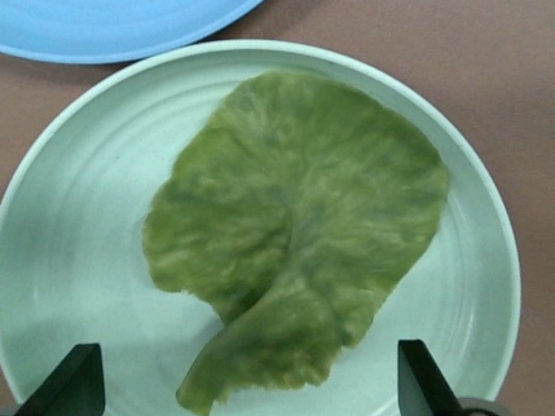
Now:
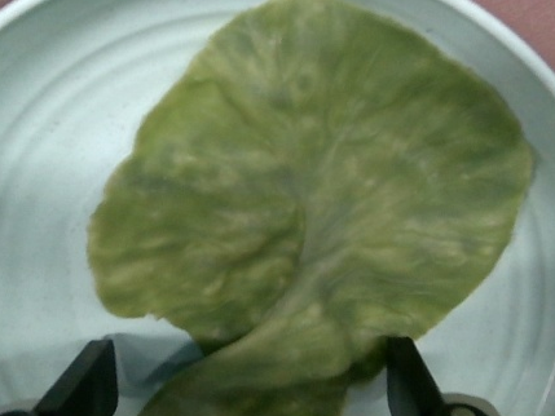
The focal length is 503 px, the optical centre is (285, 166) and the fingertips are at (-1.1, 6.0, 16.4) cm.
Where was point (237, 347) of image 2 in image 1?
[250, 312]
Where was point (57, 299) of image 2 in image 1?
[117, 279]
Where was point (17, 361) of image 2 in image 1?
[89, 323]
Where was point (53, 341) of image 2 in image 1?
[114, 310]
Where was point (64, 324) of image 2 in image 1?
[121, 298]
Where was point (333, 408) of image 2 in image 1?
[323, 356]
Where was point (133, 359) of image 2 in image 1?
[173, 323]
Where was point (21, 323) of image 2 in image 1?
[91, 297]
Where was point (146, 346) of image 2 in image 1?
[182, 313]
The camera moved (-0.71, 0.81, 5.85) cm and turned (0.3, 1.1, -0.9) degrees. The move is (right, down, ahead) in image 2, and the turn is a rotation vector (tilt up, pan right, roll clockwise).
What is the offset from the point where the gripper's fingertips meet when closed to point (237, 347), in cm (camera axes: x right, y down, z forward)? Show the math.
Match in image 1: (250, 312)
Lens distortion: small
Corrected for the turn = (250, 312) rotated by (-0.3, -1.1, 0.9) degrees = (238, 314)
Disparity in y = 314 - 347 = -33 px
Pixels from centre = 314 - 166 = 148 px
Depth = (focal length * move down - pixels from centre * move ahead) / disparity = (503 * 0.81 - 148 * 5.85) / (-33) = (407.43 - 865.8) / (-33) = -458.37 / (-33) = 13.9 cm
Right of the camera = (x - centre x) * depth / focal length = (237 - 285) * 13.9 / 503 = -1.3 cm
Down from the camera = (y - centre y) * depth / focal length = (347 - 166) * 13.9 / 503 = 5.0 cm
Offset = (right, down, depth) - fingertips = (-1.3, 5.0, 13.9) - (-1.1, 6.0, 16.4) = (-0.2, -1.0, -2.5) cm
Between the fingers? maybe
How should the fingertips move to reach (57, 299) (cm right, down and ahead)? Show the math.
Match in image 1: (117, 279)
Lens distortion: small
Corrected for the turn = (117, 279) rotated by (-0.3, -1.1, 0.9) degrees = (104, 280)
Disparity in x = 104 - 57 = 47 px
Pixels from centre = 104 - 285 = -181 px
Depth = (focal length * move right - pixels from centre * move ahead) / disparity = (503 * (-0.71) - (-181) * 5.85) / 47 = (-357.13 - (-1058.85)) / 47 = 701.72 / 47 = 14.9 cm
Right of the camera = (x - centre x) * depth / focal length = (57 - 285) * 14.9 / 503 = -6.8 cm
Down from the camera = (y - centre y) * depth / focal length = (299 - 166) * 14.9 / 503 = 3.9 cm
Offset = (right, down, depth) - fingertips = (-6.8, 3.9, 14.9) - (-1.1, 6.0, 16.4) = (-5.7, -2.1, -1.5) cm
Between the fingers? no
